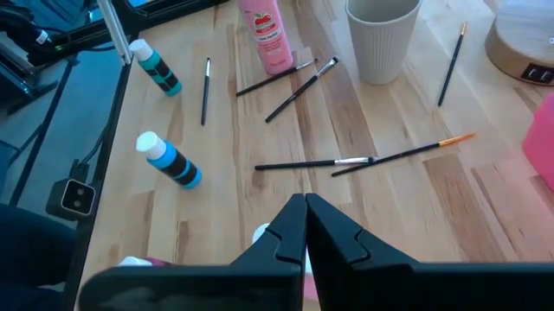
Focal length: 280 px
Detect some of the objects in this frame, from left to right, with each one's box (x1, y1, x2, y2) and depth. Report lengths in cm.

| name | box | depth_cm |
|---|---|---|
| black power outlet box | [46, 179, 95, 220] | 37.4 |
| blue paint bottle | [129, 39, 182, 96] | 43.1 |
| blue paint bottle | [136, 131, 202, 189] | 32.3 |
| pink bottle | [238, 0, 293, 74] | 36.7 |
| white ribbed cup | [345, 0, 422, 85] | 30.5 |
| round wooden base | [486, 0, 554, 86] | 33.2 |

